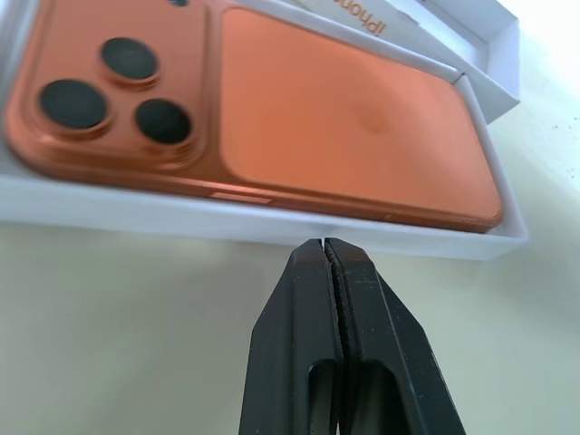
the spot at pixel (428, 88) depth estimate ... 14.4cm.
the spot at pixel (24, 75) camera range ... 7.6cm.
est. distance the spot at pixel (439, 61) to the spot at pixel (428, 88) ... 2.6cm.
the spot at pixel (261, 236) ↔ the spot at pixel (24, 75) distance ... 6.6cm.
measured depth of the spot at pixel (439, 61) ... 15.9cm.
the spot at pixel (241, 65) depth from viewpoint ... 10.5cm.
